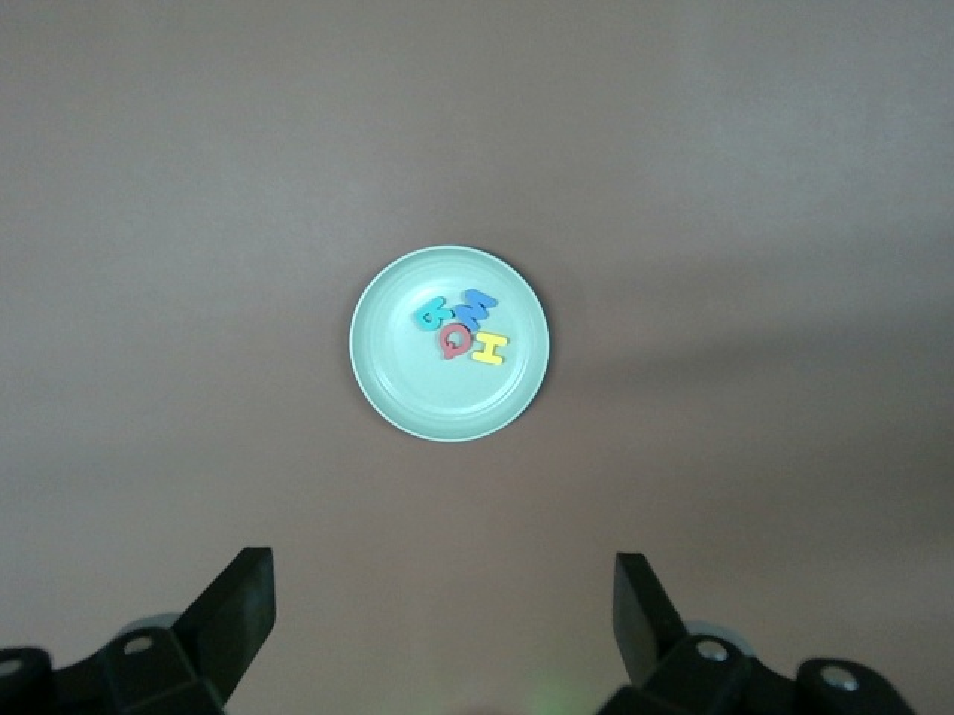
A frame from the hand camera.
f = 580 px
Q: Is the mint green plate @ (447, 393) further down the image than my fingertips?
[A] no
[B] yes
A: [A]
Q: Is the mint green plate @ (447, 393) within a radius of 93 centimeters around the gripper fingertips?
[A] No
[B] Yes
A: [B]
